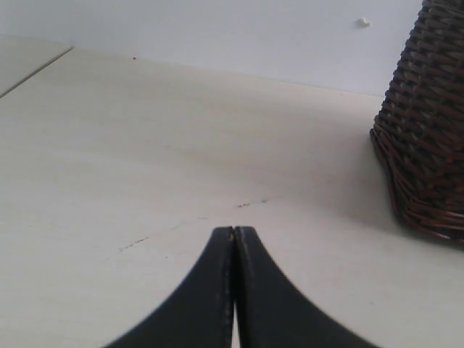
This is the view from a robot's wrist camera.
(1) For alignment with the basket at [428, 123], is a rightward move of the end effector required?
1: Yes 2: No
Solution: 1
(2) How much further along its pointing direction must the tool tip go to reach the level of the basket?
1: 122 centimetres 2: 24 centimetres 3: 41 centimetres 4: 71 centimetres
Solution: 2
